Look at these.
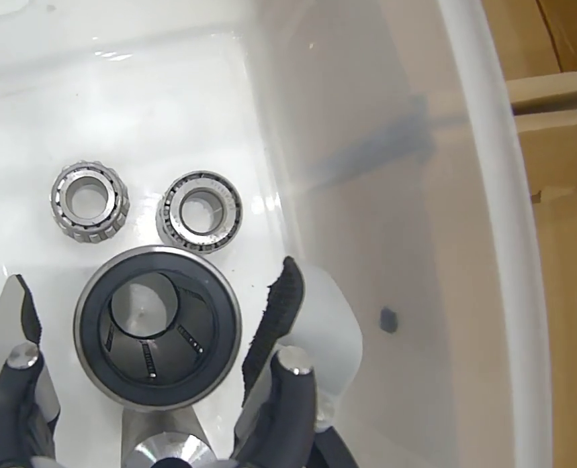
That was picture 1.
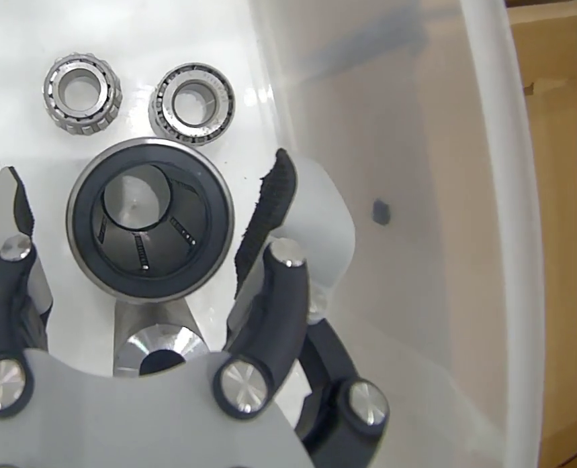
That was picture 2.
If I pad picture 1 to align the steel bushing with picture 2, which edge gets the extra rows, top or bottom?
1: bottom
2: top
1
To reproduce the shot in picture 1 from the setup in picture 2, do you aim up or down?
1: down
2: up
2
